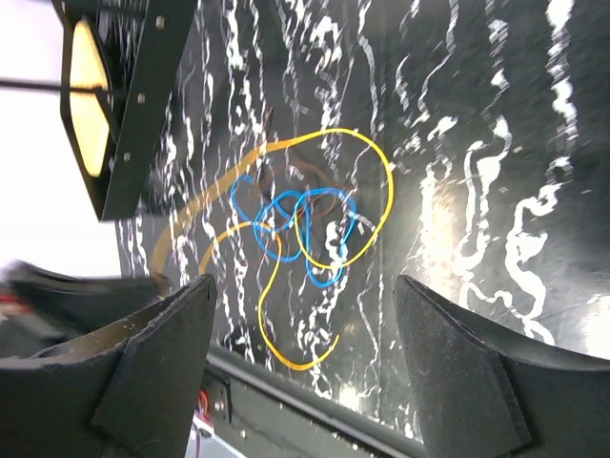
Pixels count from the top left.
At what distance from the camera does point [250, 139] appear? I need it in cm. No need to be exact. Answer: ~43cm
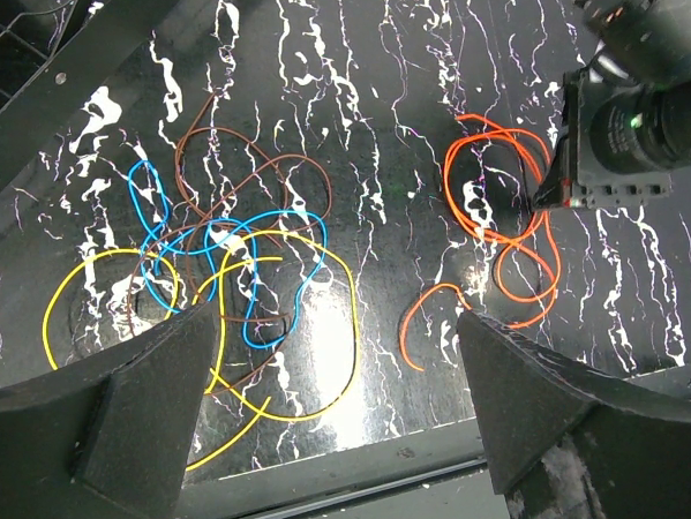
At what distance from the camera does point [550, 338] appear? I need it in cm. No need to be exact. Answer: ~40cm
